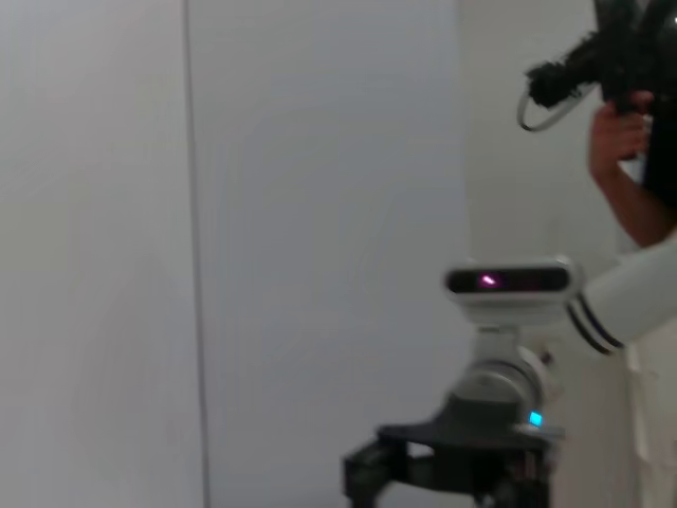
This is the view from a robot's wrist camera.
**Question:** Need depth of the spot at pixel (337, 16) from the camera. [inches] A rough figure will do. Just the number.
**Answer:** 37

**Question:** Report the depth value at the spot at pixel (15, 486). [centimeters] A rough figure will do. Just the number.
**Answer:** 57

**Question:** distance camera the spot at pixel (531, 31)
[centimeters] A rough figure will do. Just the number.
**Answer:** 186

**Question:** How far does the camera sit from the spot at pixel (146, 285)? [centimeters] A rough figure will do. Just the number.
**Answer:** 79

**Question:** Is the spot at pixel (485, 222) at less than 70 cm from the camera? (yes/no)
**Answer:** No

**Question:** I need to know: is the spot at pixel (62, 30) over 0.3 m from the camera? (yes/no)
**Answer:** Yes

